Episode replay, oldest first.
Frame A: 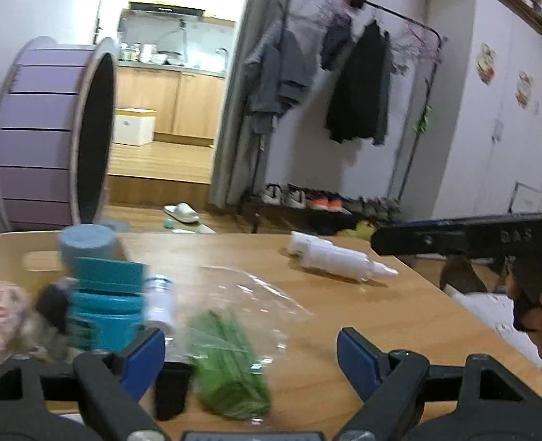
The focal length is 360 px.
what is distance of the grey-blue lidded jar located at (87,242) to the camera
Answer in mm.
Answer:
262 mm.
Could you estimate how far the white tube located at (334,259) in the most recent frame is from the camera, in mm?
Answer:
477 mm.
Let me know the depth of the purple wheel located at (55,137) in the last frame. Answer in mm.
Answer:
895 mm.
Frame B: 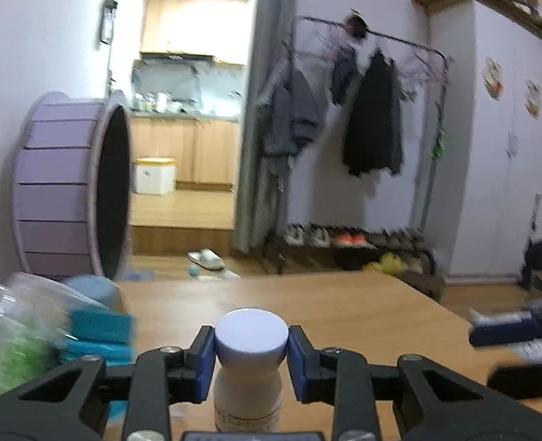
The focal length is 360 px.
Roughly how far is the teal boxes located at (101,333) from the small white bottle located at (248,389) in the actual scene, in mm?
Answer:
106 mm.
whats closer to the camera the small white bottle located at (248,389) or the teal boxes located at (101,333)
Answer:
The small white bottle.
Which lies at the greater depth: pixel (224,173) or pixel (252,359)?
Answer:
Pixel (224,173).
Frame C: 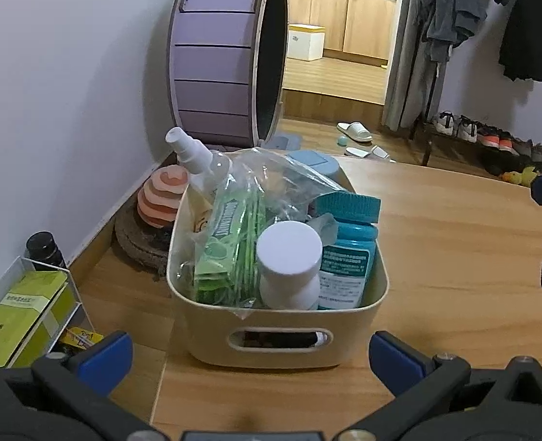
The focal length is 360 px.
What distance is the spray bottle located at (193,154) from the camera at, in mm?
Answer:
264 mm.
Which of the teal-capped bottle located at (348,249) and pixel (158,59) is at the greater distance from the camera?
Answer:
Pixel (158,59).
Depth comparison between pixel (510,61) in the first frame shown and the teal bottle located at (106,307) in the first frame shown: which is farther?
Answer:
Pixel (510,61) in the first frame shown.
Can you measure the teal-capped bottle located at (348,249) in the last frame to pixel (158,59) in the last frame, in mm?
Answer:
1234 mm.
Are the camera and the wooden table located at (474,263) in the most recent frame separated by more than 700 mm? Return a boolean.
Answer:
False
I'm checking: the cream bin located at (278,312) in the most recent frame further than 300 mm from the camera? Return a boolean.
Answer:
False
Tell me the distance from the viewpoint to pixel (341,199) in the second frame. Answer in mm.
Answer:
2264 mm.
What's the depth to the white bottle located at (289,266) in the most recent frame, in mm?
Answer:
173 mm.
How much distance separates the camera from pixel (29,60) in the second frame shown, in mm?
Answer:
1076 mm.
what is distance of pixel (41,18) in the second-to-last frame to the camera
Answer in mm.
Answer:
1084 mm.
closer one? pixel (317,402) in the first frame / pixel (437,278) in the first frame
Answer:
Pixel (317,402) in the first frame.
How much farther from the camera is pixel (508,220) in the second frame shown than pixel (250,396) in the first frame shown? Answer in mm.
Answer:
1805 mm.
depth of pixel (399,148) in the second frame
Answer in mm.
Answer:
1823 mm.
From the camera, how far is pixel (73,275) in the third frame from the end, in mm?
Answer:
258 mm.
